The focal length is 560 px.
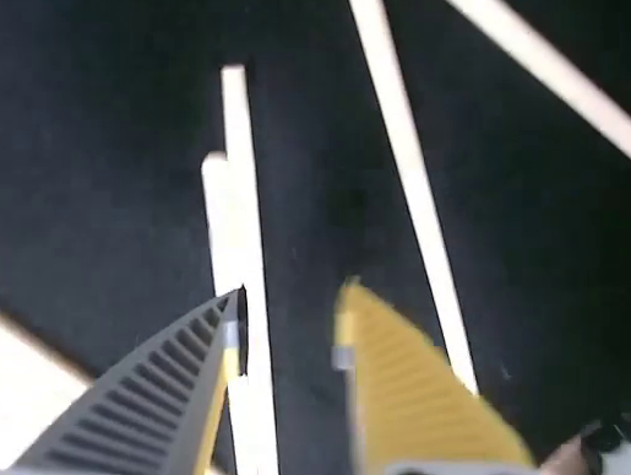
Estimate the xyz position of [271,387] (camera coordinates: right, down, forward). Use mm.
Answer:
(-13, 43, 161)

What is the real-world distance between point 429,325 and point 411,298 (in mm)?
11

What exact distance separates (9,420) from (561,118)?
0.161 metres

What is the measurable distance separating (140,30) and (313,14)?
0.035 meters

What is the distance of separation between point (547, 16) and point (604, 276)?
74mm

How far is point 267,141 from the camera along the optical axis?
0.408 feet

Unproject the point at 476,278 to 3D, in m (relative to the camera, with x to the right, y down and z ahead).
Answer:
(0.042, 0.011, 0.152)

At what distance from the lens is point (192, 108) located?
0.386 feet

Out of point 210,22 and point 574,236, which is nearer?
point 210,22

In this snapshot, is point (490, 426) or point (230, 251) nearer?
point (490, 426)

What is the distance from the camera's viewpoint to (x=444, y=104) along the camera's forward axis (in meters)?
0.126

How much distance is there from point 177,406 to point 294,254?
0.186 ft

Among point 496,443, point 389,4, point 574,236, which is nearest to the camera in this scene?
point 496,443

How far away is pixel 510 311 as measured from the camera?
0.523ft

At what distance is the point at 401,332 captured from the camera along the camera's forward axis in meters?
0.113

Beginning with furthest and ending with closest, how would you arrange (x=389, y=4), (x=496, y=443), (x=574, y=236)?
(x=574, y=236), (x=389, y=4), (x=496, y=443)

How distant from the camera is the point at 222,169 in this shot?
0.126 metres

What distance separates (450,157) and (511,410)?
9.2 cm

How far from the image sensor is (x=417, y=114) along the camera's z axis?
126 millimetres

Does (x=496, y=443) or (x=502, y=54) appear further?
(x=502, y=54)

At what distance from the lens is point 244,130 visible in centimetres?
12.1

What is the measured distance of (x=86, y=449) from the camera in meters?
0.080

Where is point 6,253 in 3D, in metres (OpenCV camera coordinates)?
(-0.073, 0.004, 0.128)
